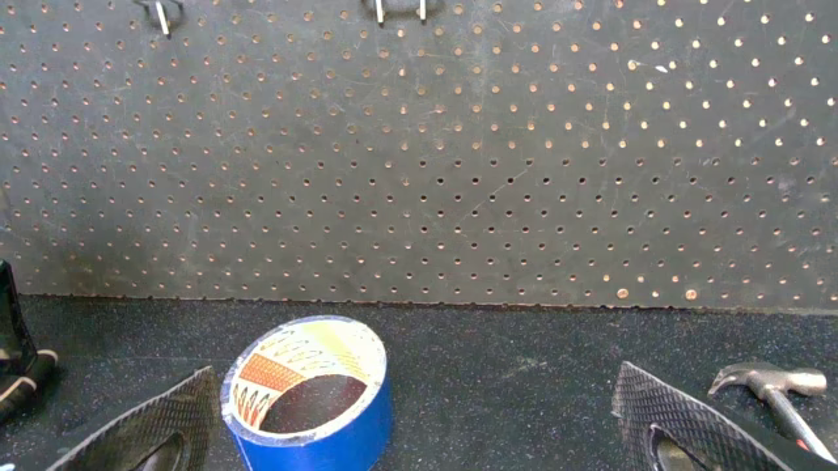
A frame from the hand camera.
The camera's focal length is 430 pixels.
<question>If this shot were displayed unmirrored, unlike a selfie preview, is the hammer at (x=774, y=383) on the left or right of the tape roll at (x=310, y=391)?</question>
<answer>Right</answer>
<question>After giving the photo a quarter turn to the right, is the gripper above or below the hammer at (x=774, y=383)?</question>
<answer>Above</answer>
